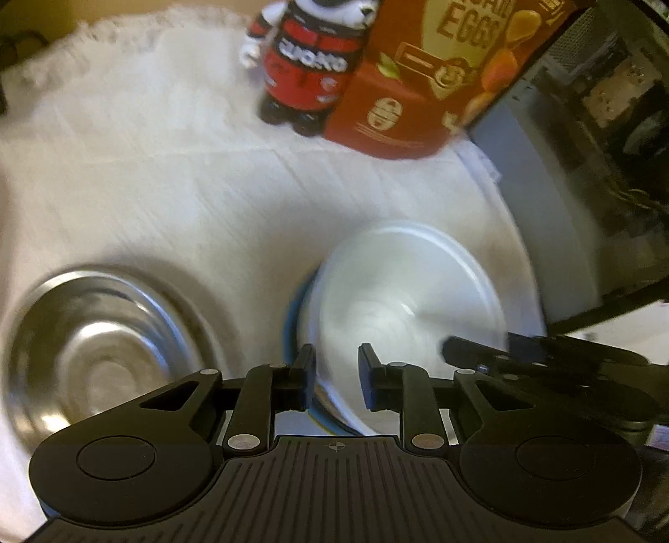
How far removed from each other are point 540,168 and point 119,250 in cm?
50.5

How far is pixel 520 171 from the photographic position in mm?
374

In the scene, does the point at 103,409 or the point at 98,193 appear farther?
the point at 98,193

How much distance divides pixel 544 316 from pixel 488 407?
37.0 centimetres

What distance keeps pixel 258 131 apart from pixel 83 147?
0.684 ft

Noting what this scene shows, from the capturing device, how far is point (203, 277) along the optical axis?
26.0 cm

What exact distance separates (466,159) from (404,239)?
34.2 centimetres

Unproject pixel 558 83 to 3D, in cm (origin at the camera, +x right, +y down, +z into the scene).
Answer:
(33.0, -28.1, 31.3)

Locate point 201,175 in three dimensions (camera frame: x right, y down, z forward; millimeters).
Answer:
(-139, -99, 290)

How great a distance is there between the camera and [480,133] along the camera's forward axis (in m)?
0.428

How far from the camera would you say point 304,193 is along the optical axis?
12.89 inches

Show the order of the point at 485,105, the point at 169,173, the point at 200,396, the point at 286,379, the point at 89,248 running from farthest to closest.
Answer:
the point at 485,105 → the point at 169,173 → the point at 89,248 → the point at 286,379 → the point at 200,396

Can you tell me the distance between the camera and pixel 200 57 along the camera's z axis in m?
0.273

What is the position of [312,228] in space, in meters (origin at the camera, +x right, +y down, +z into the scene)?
(-0.025, -0.044, 0.317)

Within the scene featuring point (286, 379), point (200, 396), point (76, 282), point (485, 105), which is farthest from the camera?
point (485, 105)

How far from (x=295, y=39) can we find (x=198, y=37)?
0.132m

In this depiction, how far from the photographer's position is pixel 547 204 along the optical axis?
34.2 cm

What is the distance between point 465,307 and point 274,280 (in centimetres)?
16.9

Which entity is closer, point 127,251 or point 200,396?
point 200,396

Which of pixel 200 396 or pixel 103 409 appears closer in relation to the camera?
pixel 200 396

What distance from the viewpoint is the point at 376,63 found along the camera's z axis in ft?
0.881

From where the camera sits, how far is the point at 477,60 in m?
0.246

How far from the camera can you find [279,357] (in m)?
0.262
